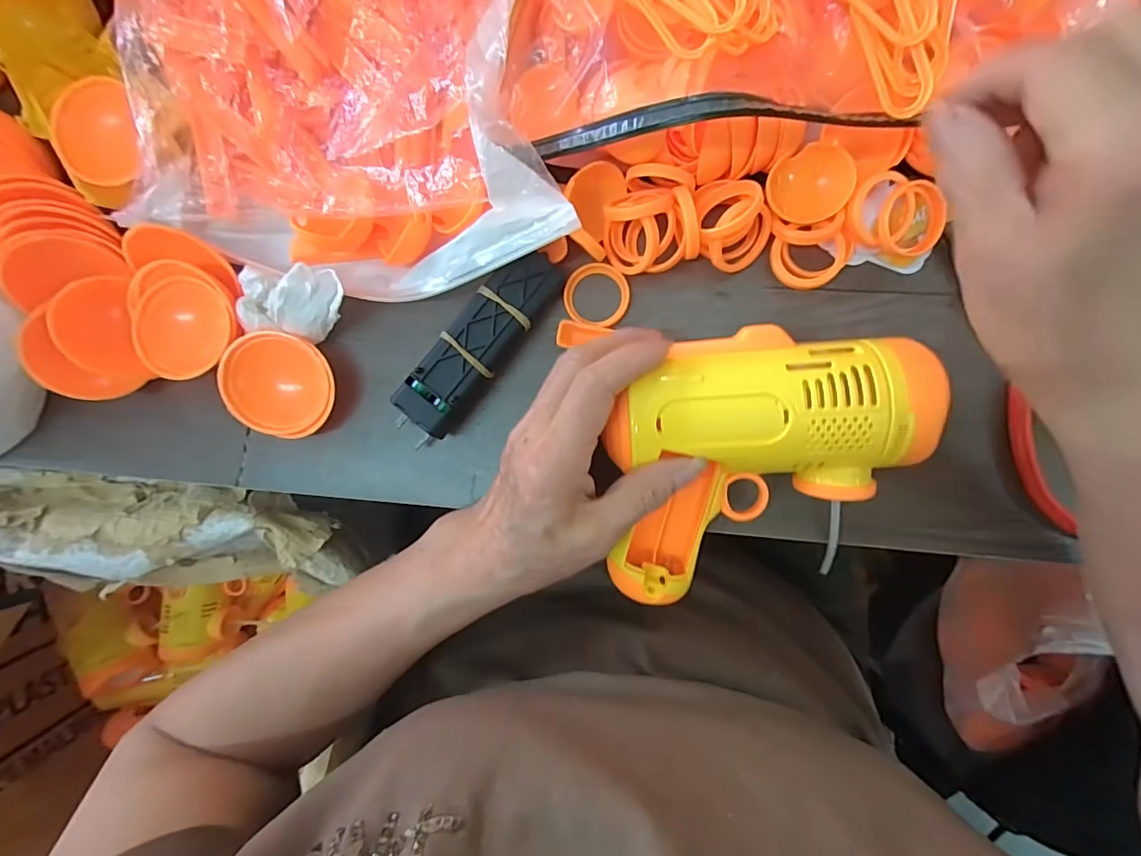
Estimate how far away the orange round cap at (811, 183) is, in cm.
24.3
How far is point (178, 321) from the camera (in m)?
0.261
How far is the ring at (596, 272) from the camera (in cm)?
26.5
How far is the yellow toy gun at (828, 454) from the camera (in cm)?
22.6
